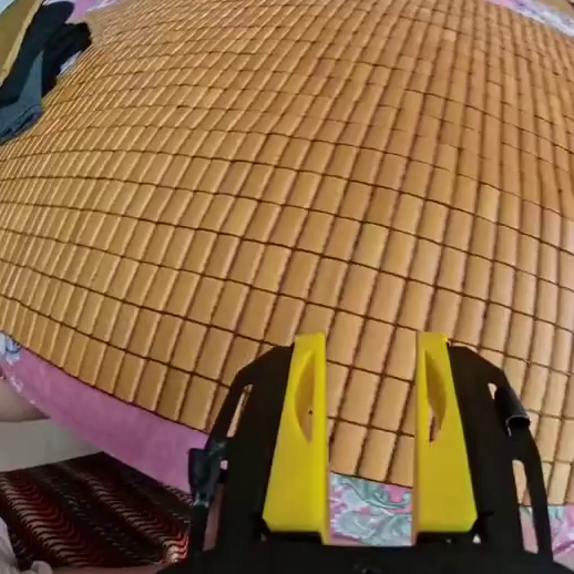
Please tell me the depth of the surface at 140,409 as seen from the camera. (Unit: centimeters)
About 28.4 cm.

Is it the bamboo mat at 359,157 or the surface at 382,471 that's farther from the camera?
The bamboo mat at 359,157.

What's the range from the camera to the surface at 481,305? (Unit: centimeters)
About 25.3 cm.

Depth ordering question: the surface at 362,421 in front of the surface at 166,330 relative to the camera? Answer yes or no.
Yes.

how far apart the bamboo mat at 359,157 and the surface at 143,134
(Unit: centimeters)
About 29.9 cm.

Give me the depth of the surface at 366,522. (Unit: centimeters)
About 22.8 cm.

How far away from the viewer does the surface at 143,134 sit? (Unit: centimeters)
About 40.1 cm.

